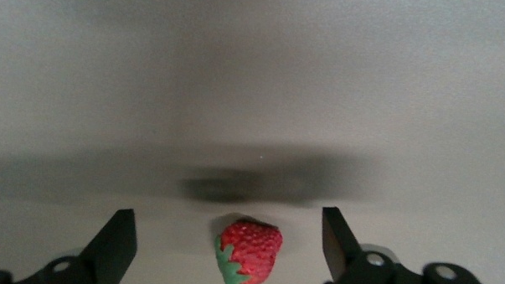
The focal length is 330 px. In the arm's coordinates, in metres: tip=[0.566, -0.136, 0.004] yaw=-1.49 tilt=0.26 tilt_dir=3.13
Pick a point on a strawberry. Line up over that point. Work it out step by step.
Strawberry: pixel (247, 246)
Going straight down, the gripper lands at: (230, 203)
Offset right in the image ≈ 0.009 m
Offset up in the image ≈ -0.008 m
Image right, in the arm's axes = (cos(yaw), sin(yaw)) = (cos(-1.49), sin(-1.49)) = (0.081, -0.997)
Image up, in the arm's axes = (-sin(yaw), cos(yaw)) = (0.997, 0.081)
Move = offset right · image right + offset up · image up = 0.009 · (0.081, -0.997) + (-0.008) · (0.997, 0.081) = (-0.007, -0.010) m
Goal = tip + move = (0.566, -0.136) + (-0.007, -0.010) = (0.559, -0.146) m
Distance to move = √((-0.007)² + (-0.010)²) = 0.012 m
Lined up before moving (within 0.02 m)? 0.012 < 0.02, so yes
